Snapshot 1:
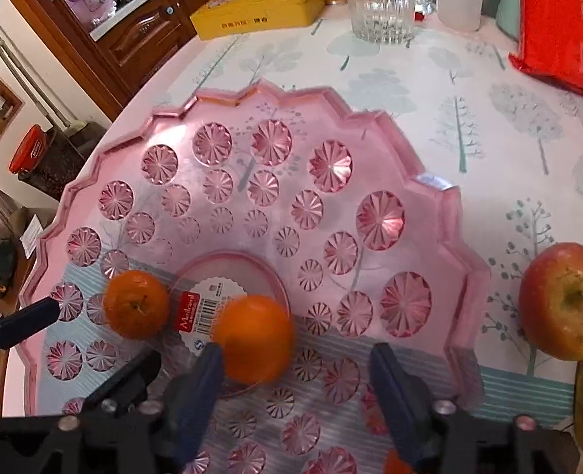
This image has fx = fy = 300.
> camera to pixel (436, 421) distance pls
64 millimeters
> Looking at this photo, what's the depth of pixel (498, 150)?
194 millimeters
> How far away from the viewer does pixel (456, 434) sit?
56 millimeters
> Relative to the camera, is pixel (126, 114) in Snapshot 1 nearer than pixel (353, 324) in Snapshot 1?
no
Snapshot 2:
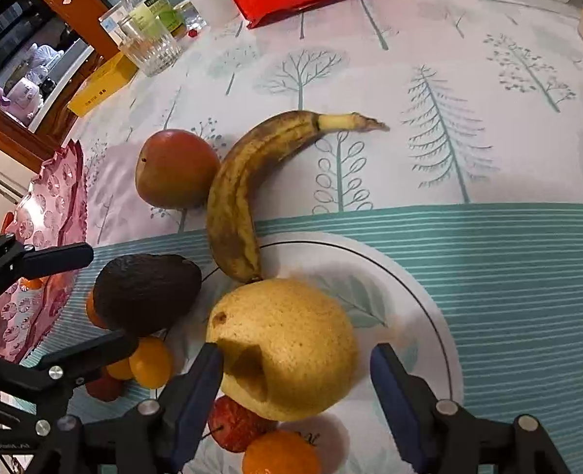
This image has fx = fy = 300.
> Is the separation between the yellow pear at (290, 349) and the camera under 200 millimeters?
yes
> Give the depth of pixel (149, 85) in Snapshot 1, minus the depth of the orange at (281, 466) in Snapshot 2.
250 millimeters
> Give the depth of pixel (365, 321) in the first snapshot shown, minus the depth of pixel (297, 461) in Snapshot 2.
31 millimeters
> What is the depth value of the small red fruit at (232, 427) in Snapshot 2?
128 millimeters
